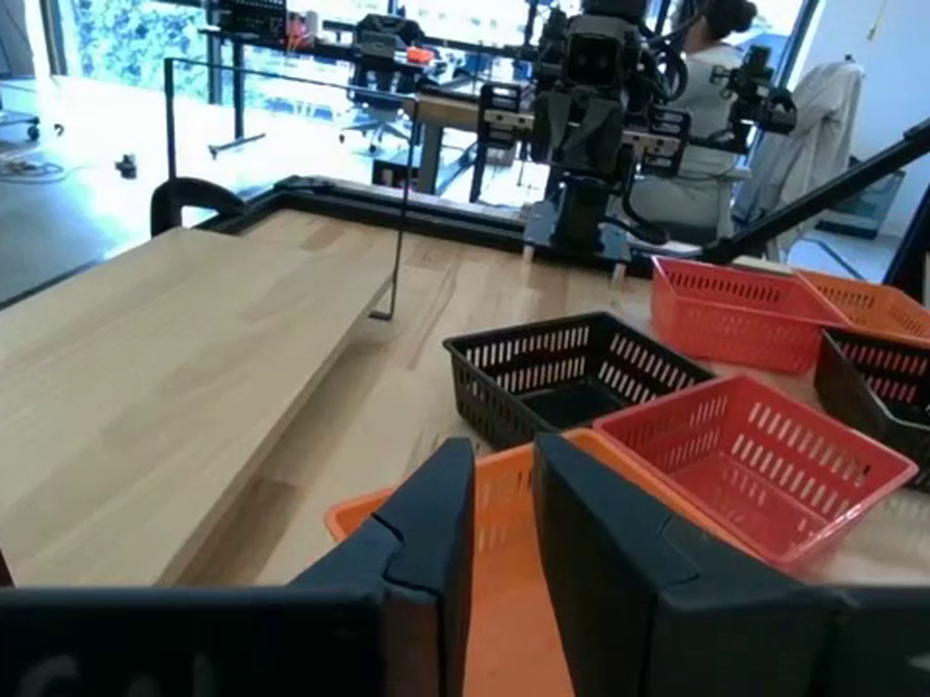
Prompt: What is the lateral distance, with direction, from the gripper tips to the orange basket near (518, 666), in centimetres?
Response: right by 2.2 cm

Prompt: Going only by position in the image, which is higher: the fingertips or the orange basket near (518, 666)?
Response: the fingertips

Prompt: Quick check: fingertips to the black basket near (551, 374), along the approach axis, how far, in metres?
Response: 0.370 m

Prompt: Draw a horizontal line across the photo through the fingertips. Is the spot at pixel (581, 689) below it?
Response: yep

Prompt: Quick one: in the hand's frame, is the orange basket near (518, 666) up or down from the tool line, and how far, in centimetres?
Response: down by 16.5 cm

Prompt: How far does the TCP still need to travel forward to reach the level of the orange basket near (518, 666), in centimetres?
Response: 11.2 cm

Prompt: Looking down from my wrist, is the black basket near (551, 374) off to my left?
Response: nope

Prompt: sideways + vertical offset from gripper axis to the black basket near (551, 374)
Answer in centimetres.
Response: right by 7.5 cm; down by 13.1 cm

